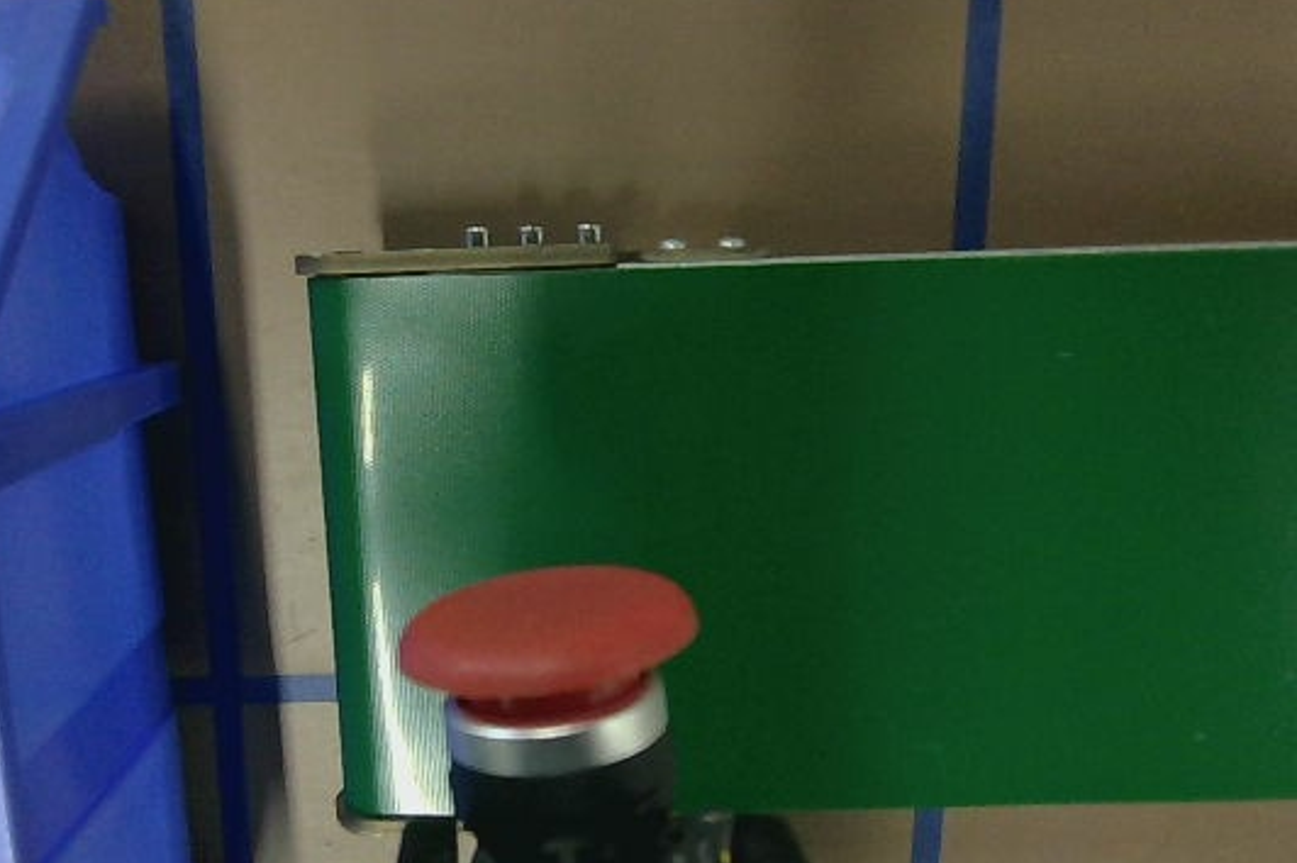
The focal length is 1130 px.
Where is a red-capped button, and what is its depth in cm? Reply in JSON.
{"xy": [547, 632], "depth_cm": 13.6}
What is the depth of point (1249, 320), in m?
0.283
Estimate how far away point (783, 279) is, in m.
0.284
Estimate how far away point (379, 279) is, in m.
0.286
